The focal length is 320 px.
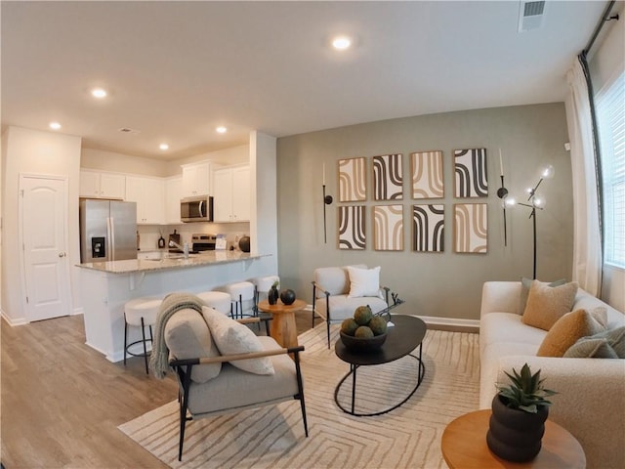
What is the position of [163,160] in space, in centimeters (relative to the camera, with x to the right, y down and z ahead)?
(-321, -159, 696)

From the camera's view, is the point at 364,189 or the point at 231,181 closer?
the point at 364,189

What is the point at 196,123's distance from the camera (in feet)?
14.8

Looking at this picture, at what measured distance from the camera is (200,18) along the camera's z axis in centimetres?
228

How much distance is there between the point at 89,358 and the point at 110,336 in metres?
0.34

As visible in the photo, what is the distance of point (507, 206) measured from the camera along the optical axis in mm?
3975

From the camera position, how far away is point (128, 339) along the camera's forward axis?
345 cm

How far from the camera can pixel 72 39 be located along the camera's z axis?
250 cm

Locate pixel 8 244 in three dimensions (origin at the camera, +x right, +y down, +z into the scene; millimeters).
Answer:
(-4311, 145, 4578)

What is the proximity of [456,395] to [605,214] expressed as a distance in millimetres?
2061

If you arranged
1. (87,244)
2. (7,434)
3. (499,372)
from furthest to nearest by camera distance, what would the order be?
(87,244) > (7,434) > (499,372)

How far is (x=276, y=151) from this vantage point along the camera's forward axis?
5.37 metres

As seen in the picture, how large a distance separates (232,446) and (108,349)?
2159 millimetres

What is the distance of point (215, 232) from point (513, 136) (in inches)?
200

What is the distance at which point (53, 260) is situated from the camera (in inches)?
192

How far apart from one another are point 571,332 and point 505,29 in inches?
88.3

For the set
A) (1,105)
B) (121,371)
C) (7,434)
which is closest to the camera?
(7,434)

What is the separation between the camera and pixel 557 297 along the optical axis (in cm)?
257

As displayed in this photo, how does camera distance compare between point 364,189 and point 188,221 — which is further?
point 188,221

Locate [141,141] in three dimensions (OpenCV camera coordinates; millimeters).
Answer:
(-2852, -1552, 5375)

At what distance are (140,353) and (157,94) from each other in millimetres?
2810

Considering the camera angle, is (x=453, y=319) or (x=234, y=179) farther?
(x=234, y=179)

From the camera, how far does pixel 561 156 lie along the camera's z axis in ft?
12.4
